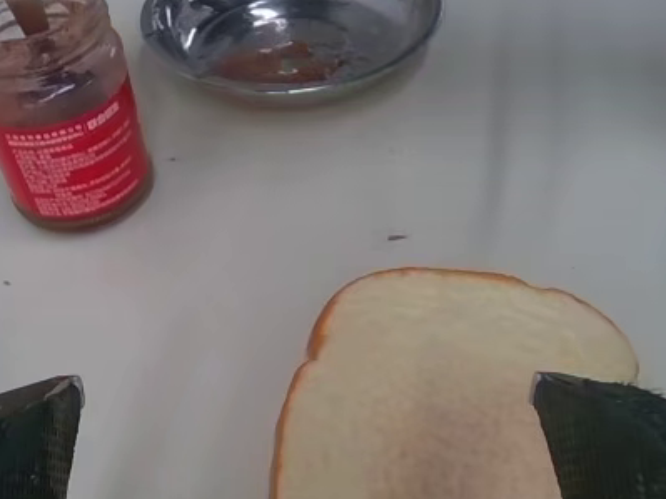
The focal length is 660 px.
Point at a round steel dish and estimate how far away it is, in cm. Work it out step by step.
Pixel: (292, 12)
Edge pixels: (141, 18), (439, 18)
Apparent size = 439 − 141 = 298 px
Real size ≈ 13.7 cm
Distance = focal length × real size ÷ apparent size = 660 × 13.7 ÷ 298 = 30.3 cm
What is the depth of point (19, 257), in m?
0.249
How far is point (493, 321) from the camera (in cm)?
20.0
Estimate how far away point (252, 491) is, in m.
0.186
